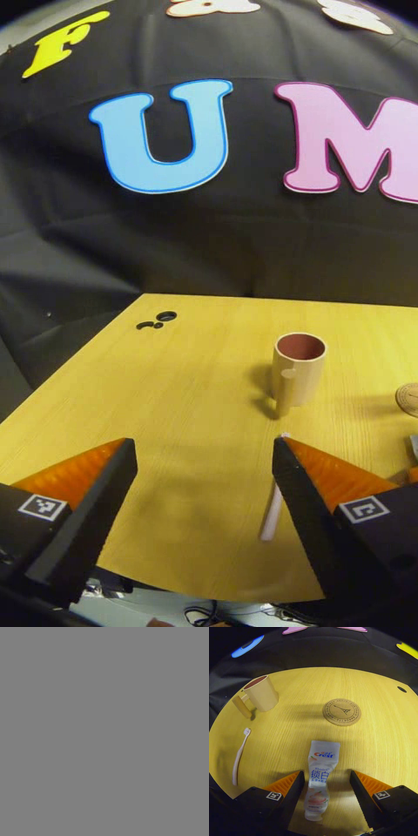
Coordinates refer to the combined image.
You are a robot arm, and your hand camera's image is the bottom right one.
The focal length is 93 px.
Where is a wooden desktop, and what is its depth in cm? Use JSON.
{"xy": [389, 743], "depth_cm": 17.2}
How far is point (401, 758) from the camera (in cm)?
15.3
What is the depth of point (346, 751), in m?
0.17
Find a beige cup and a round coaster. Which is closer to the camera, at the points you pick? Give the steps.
Beige cup: at (261, 693), depth ≈ 16.7 cm
Round coaster: at (342, 712), depth ≈ 21.3 cm
Comparison: 16.7 < 21.3
Closer to the camera: beige cup
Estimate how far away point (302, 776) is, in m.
0.14
